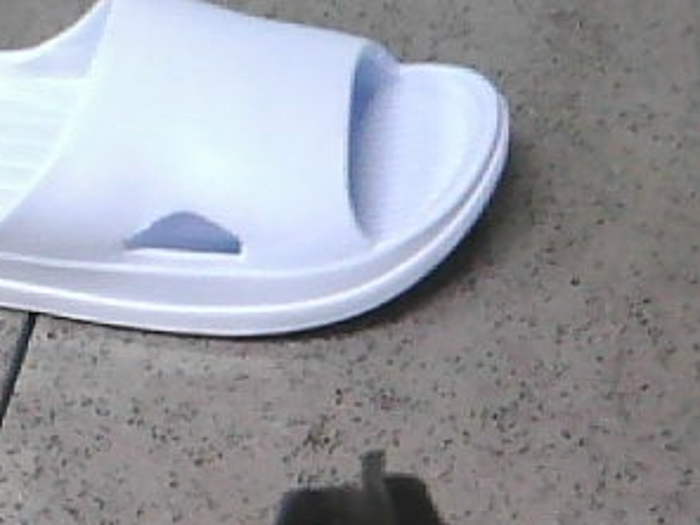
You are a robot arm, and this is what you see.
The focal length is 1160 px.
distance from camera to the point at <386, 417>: 310 mm
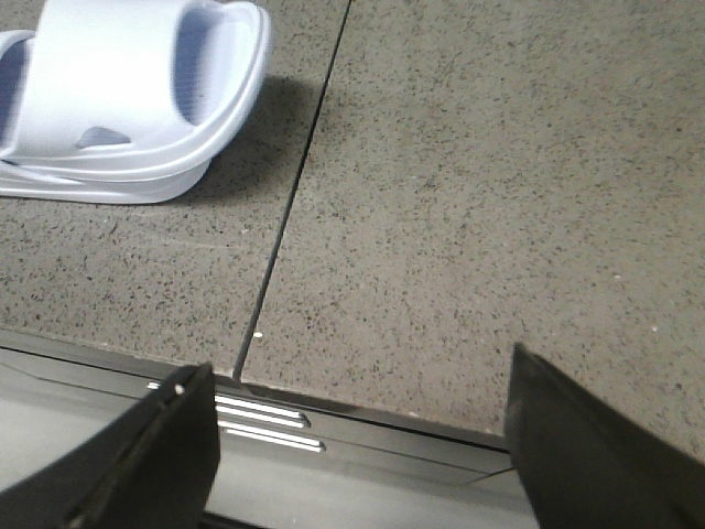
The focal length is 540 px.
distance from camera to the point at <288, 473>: 1038 mm
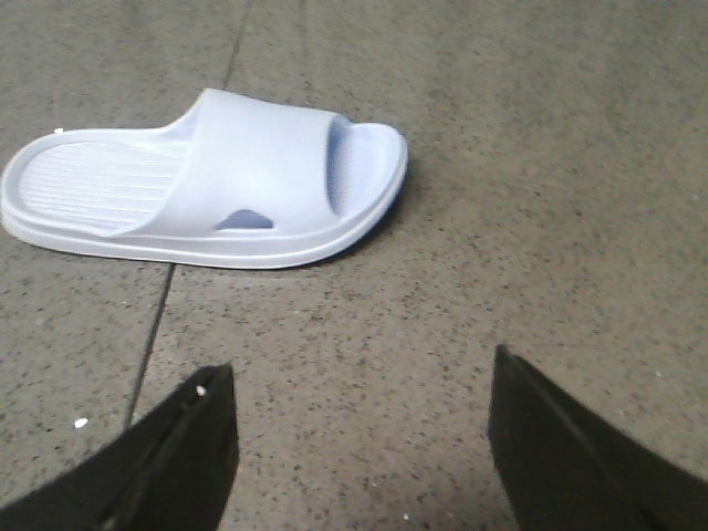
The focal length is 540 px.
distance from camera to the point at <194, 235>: 296 mm
